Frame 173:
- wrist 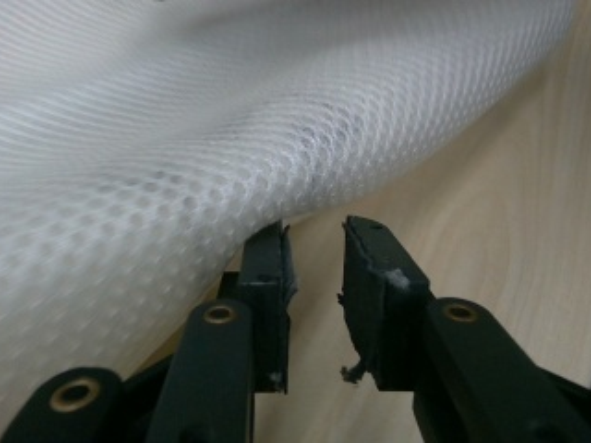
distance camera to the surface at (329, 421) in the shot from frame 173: 0.112 metres
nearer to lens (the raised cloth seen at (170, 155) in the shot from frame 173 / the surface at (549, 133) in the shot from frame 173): the raised cloth seen at (170, 155) in the shot from frame 173
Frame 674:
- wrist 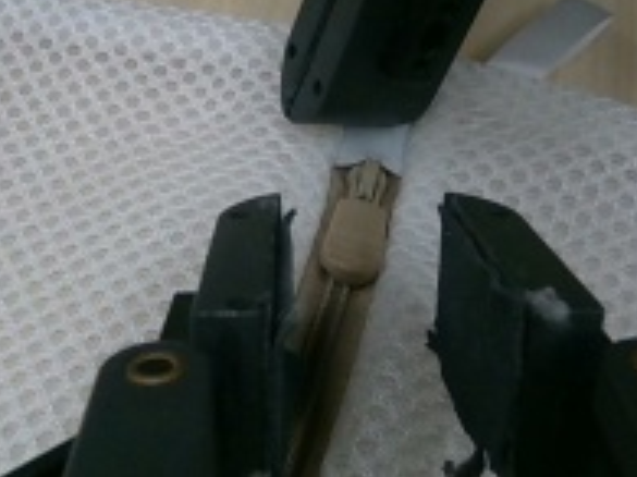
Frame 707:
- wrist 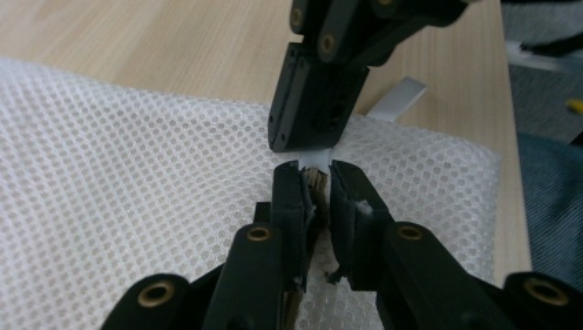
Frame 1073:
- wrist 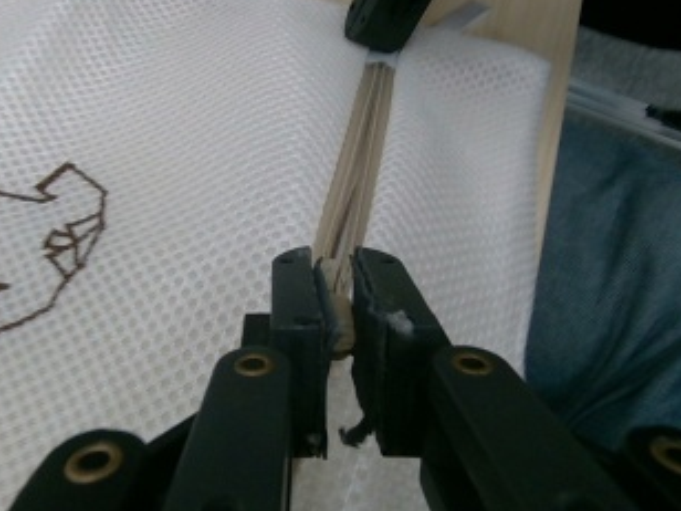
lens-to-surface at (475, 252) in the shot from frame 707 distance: 0.100 metres
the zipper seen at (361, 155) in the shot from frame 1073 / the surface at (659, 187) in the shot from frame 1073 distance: 0.174 metres
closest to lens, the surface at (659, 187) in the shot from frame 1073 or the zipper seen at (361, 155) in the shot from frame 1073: the zipper seen at (361, 155) in the shot from frame 1073
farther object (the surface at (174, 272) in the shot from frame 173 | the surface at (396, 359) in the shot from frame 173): the surface at (174, 272) in the shot from frame 173
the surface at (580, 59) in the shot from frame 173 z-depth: 0.198 metres
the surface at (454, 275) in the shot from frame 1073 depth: 0.163 metres
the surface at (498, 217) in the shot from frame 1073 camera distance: 0.179 metres
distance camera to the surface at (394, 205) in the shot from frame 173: 0.144 metres
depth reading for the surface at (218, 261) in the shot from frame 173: 0.097 metres
